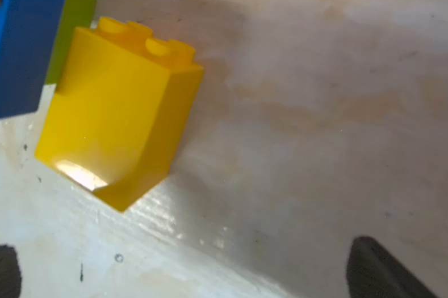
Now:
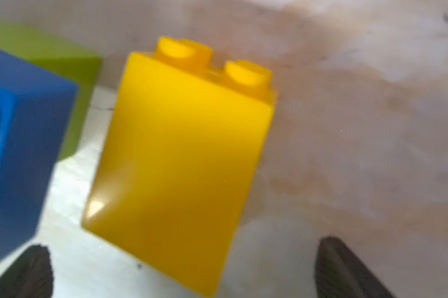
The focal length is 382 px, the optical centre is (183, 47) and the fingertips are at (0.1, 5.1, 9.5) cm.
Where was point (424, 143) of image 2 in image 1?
[356, 44]
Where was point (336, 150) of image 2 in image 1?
[285, 57]
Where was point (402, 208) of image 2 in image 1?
[341, 101]
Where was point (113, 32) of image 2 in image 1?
out of view
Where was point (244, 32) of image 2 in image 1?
out of view
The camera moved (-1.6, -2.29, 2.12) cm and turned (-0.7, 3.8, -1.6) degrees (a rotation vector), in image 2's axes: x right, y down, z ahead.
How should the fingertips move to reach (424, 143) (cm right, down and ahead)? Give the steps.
In image 1: (356, 44)
Lens distortion: small
Without the rotation = (356, 44) rotated by (0.7, -3.8, 1.6) degrees = (326, 44)
Disparity in y = 44 - 143 = -99 px
Pixels from centre = 44 - 47 = -3 px
Depth = (focal length × move down - pixels from centre × move ahead) / disparity = (382 × (-2.29) - (-3) × 2.12) / (-99) = (-874.78 - (-6.36)) / (-99) = -868.42 / (-99) = 8.8 cm
Right of the camera = (x - centre x) × depth / focal length = (424 - 183) × 8.8 / 382 = 5.6 cm
Down from the camera = (y - centre y) × depth / focal length = (143 - 47) × 8.8 / 382 = 2.2 cm
From the fingertips = (right, down, depth) - fingertips = (5.6, 2.2, 8.8) - (0.1, 5.1, 9.5) = (5.5, -2.9, -0.7) cm
Would the fingertips close on that exact spot? no
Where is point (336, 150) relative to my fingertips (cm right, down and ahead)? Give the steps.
In image 1: (285, 57)
Lens distortion: small
Without the rotation = (285, 57) rotated by (0.7, -3.8, 1.6) degrees = (258, 55)
Disparity in y = 55 - 150 = -95 px
Pixels from centre = 55 - 47 = 8 px
Depth = (focal length × move down - pixels from centre × move ahead) / disparity = (382 × (-2.29) - 8 × 2.12) / (-95) = (-874.78 - 16.96) / (-95) = -891.74 / (-95) = 9.4 cm
Right of the camera = (x - centre x) × depth / focal length = (336 - 183) × 9.4 / 382 = 3.8 cm
Down from the camera = (y - centre y) × depth / focal length = (150 - 47) × 9.4 / 382 = 2.5 cm
From the fingertips = (right, down, depth) - fingertips = (3.8, 2.5, 9.4) - (0.1, 5.1, 9.5) = (3.7, -2.6, -0.1) cm
Would the fingertips close on that exact spot? no
